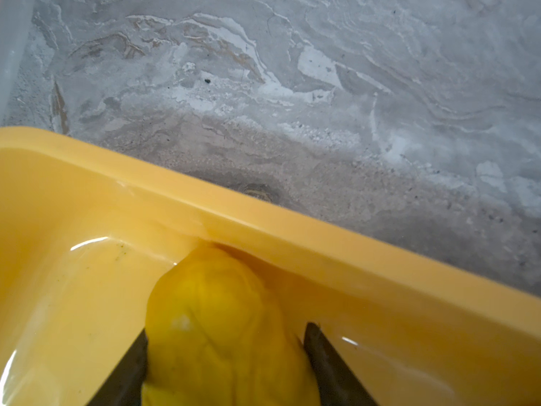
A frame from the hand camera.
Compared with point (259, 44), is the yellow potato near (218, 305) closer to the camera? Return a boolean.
True

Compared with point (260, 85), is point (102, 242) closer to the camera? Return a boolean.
True

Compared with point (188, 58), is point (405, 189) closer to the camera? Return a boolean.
True

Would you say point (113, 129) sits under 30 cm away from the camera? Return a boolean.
True

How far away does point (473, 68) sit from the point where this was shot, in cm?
16.4 cm.

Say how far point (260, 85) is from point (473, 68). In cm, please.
12.6 cm.

